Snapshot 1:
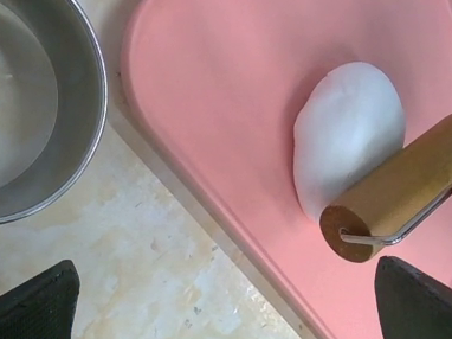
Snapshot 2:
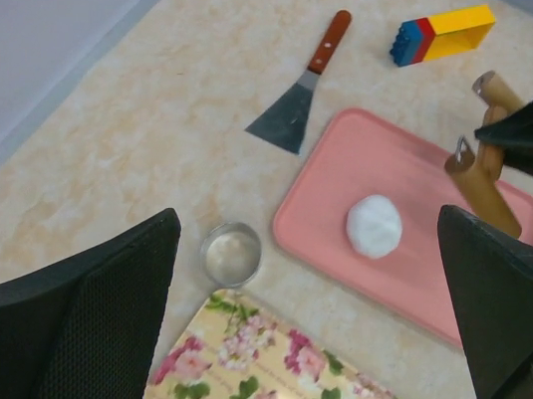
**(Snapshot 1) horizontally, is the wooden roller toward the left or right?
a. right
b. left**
a. right

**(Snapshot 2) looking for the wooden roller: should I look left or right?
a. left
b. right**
b. right

